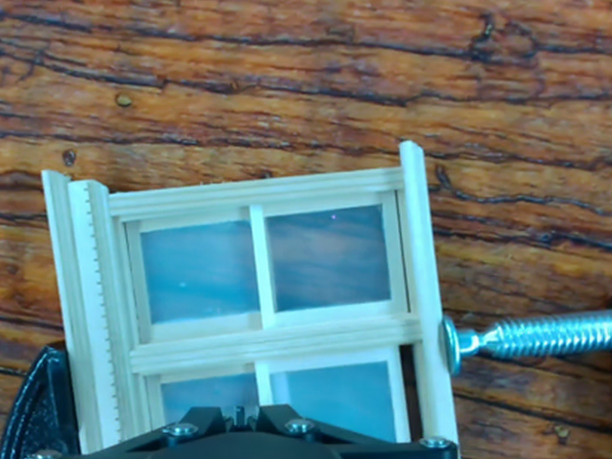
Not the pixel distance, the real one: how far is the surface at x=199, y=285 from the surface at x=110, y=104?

about 84 millimeters

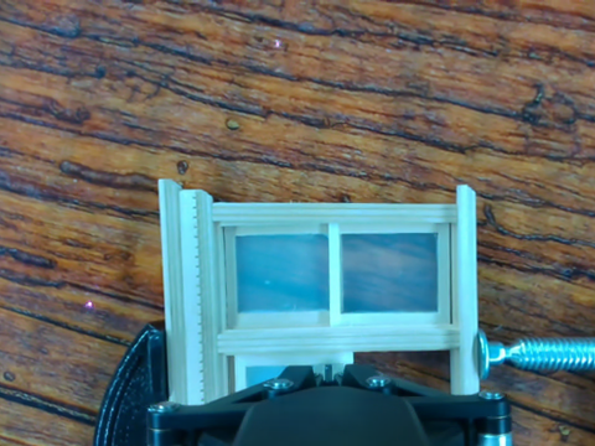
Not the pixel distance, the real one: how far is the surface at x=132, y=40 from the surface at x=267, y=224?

about 113 millimeters

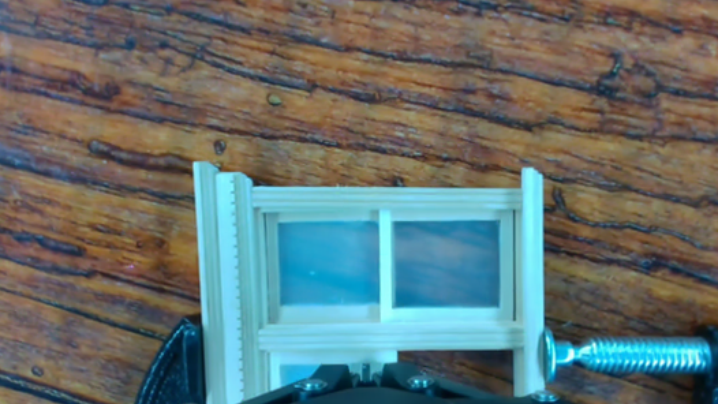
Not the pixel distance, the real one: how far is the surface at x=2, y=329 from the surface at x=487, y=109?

about 251 millimeters

